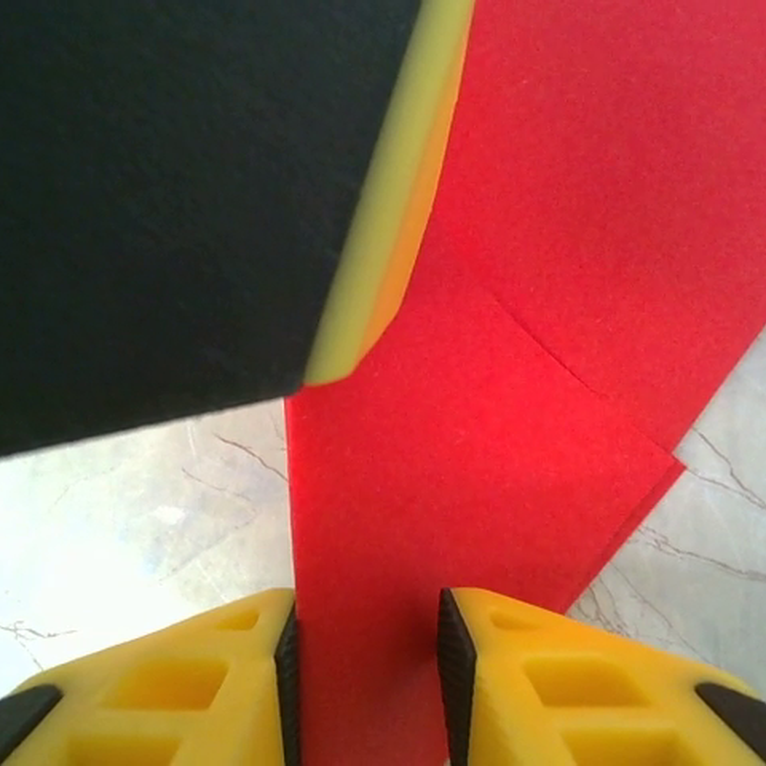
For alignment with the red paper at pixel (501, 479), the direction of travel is right.
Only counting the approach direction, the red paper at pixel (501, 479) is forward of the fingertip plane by 0.017 m.
